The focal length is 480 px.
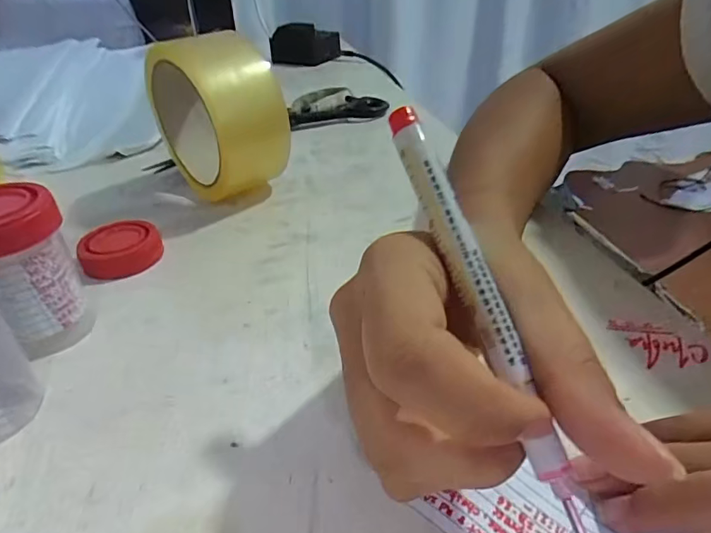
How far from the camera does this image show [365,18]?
1.100m

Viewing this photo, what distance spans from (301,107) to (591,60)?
0.845 feet

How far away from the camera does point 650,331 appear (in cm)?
20.9

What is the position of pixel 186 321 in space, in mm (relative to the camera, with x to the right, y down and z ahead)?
(-80, 26, 225)

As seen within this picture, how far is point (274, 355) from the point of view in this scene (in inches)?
8.20

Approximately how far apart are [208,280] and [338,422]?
118mm

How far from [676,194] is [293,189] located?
2192mm

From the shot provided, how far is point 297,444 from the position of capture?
0.171m

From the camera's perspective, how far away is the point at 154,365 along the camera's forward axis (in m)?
0.204

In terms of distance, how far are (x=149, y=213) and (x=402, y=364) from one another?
28.0cm

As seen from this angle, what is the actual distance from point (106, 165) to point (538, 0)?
1.012 meters

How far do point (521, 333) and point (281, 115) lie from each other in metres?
0.250

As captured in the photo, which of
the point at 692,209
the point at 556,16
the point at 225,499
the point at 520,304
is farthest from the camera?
the point at 692,209

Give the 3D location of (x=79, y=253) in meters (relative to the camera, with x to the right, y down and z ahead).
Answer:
(-0.152, -0.007, 0.264)

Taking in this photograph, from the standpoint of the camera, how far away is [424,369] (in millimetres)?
98

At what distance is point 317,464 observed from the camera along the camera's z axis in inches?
6.46

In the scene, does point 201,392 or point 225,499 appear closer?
point 225,499

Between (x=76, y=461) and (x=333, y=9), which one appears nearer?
(x=76, y=461)

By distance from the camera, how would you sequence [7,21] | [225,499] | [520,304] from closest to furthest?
[520,304] → [225,499] → [7,21]

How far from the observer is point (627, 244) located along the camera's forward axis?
201.6 centimetres

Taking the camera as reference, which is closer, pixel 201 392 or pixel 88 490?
pixel 88 490

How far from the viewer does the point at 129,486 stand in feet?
0.527

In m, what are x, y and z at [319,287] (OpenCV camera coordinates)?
(-0.019, 0.011, 0.249)
